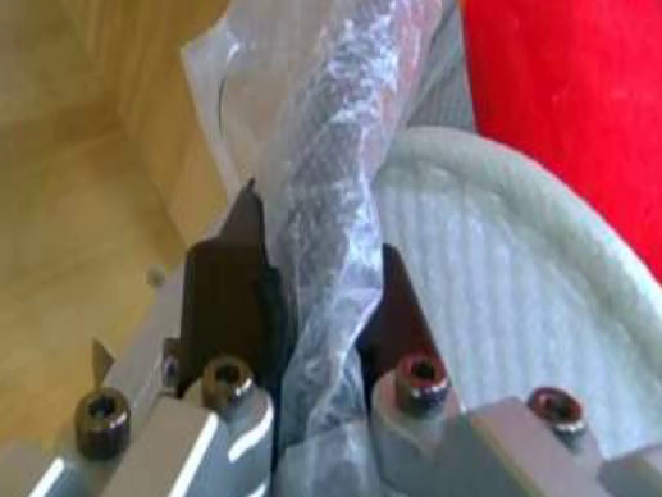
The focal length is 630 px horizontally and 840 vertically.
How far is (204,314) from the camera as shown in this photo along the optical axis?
111mm

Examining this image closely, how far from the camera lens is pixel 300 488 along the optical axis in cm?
10.0

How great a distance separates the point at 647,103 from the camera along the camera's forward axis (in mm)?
173

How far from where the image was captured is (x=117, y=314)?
38.7cm

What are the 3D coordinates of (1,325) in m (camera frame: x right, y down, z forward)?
(-0.195, 0.035, 0.345)

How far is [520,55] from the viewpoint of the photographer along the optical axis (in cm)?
19.2

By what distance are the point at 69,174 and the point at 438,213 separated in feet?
1.041

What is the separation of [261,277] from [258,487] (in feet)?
0.103

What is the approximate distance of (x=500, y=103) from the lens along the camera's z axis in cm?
20.0

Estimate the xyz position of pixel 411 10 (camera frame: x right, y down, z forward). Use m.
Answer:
(0.018, -0.041, 0.147)

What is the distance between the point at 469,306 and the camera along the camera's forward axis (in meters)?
0.174

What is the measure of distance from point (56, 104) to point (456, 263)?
36.0 cm

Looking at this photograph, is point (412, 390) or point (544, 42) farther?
point (544, 42)

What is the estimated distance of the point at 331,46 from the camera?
132 millimetres

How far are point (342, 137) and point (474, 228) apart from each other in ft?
0.213

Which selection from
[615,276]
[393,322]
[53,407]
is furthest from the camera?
[53,407]

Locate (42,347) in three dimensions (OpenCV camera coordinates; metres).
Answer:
(-0.172, 0.045, 0.352)

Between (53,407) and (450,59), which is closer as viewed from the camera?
(450,59)

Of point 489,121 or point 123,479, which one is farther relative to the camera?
point 489,121

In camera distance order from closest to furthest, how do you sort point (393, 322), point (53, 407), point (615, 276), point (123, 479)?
point (123, 479) < point (393, 322) < point (615, 276) < point (53, 407)

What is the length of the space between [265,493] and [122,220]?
349mm

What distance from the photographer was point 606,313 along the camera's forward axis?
0.170m

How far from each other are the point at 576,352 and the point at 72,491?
0.426 ft
